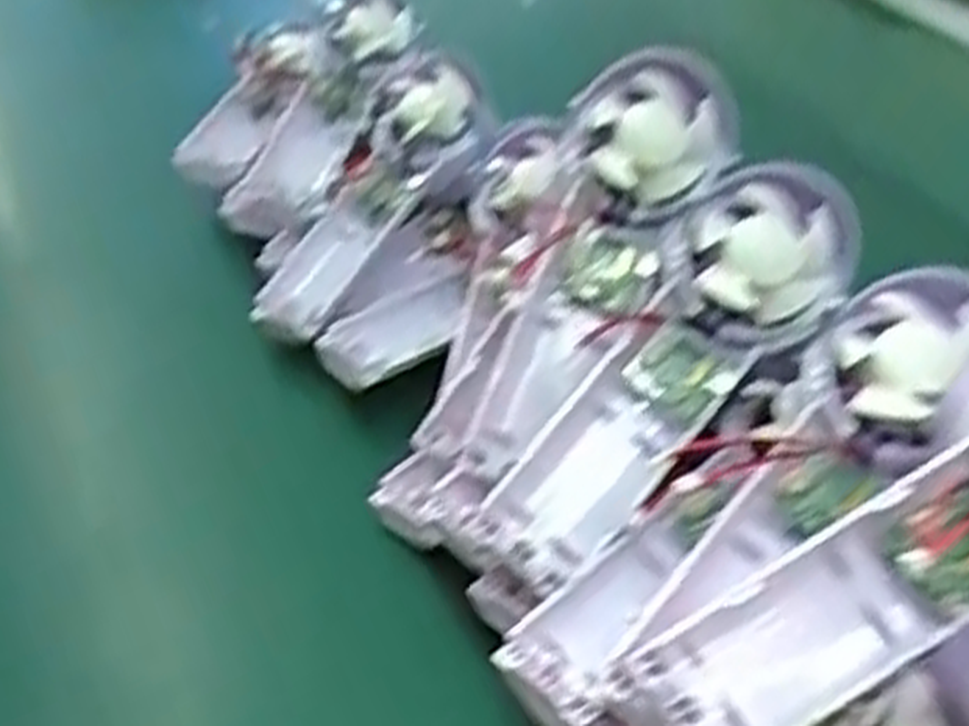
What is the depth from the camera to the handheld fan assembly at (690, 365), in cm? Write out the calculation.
Opposite edges: (838, 181), (483, 543)
Real size across the line of sight ≈ 18.8 cm
Apparent size = √((838 − 483)² + (543 − 181)²) = 507 px
Focal length ≈ 1230 px
Depth = focal length × real size / apparent size = 1230 × 18.8 / 507 = 45.6 cm
